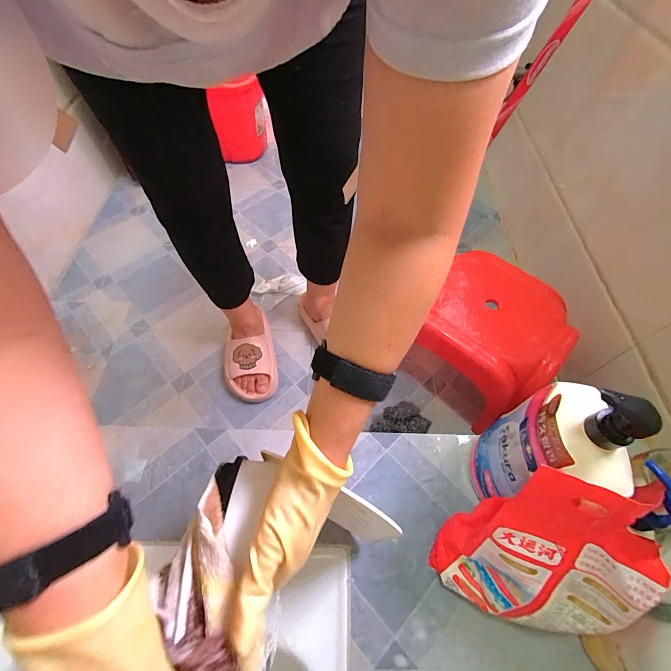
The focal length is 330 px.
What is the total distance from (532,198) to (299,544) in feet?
3.370

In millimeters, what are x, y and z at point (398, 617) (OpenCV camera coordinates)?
(86, 383, 459)

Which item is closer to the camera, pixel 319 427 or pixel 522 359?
pixel 319 427

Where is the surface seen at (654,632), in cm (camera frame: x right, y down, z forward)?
(34.8, 32.4, 36.2)

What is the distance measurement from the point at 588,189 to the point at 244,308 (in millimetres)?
801

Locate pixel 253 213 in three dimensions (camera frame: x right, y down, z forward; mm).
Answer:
(-272, -409, 1108)

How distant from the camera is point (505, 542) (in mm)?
355

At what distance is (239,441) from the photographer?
57.6 centimetres

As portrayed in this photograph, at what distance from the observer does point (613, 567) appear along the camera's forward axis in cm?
32.9

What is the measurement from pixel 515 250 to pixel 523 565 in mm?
911

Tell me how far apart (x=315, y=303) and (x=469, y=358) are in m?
0.375

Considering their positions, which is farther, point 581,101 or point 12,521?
point 581,101

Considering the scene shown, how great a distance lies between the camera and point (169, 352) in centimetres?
86.1

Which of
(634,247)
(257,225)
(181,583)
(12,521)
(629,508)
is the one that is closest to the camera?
(12,521)

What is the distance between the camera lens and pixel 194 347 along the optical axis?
86.1 cm

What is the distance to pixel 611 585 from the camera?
1.092 feet

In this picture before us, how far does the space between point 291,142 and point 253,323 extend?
395 millimetres

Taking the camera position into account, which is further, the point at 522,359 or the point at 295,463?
the point at 522,359

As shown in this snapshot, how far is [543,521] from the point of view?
0.337m

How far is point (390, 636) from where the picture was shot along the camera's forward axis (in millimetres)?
450

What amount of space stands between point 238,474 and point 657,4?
1013mm

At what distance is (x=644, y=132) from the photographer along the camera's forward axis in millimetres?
587

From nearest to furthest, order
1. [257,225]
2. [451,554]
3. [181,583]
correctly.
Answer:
[181,583] → [451,554] → [257,225]
